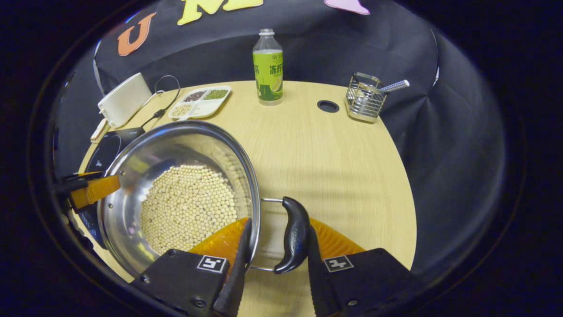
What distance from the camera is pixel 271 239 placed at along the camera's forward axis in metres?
0.174

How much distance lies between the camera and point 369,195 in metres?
0.213

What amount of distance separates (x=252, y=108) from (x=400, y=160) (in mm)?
370

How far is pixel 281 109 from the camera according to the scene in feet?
1.149

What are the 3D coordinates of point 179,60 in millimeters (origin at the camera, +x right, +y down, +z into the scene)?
(-425, -479, 415)

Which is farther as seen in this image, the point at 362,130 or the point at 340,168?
the point at 362,130

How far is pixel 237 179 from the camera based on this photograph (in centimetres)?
17.6

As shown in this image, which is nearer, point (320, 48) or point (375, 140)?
point (375, 140)

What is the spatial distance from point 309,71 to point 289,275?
0.659 m

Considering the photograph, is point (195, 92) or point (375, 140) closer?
point (375, 140)

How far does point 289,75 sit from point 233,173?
20.61 inches

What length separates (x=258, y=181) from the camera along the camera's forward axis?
0.763 ft

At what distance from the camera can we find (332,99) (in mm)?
394

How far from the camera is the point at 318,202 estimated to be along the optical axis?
209mm

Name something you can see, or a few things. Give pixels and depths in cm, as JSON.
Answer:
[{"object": "pot", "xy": [177, 142], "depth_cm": 20.2}, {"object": "round wooden table", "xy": [350, 167], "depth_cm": 24.9}, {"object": "beans", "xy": [187, 205], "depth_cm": 18.2}]

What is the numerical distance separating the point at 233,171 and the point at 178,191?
0.106m

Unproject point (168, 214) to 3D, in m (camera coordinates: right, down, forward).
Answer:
(-0.167, 0.095, 0.168)

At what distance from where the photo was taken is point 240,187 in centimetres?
17.4
